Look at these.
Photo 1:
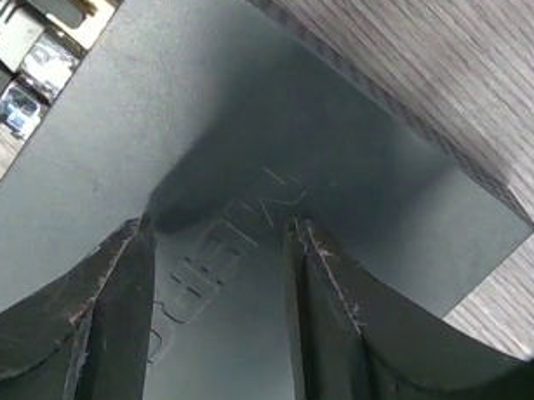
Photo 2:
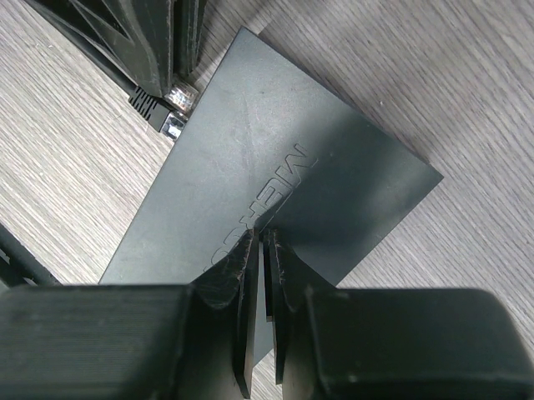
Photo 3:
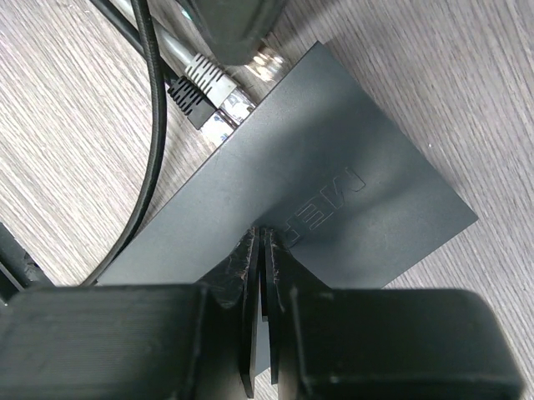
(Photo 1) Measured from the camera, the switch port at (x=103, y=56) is 0.140m away.
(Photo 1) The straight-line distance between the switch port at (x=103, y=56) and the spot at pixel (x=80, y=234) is 0.042m.
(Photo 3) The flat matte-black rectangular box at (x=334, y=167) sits 0.136m from the camera.
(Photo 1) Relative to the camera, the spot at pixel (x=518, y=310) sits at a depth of 0.184m.
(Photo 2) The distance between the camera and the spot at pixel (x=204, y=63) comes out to 0.158m.
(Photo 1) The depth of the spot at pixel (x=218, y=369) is 0.169m.
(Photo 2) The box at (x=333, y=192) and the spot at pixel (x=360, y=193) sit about 0.011m from each other.
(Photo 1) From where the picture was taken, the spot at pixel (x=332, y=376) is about 0.094m away.
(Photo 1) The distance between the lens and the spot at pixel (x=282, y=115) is 0.143m.
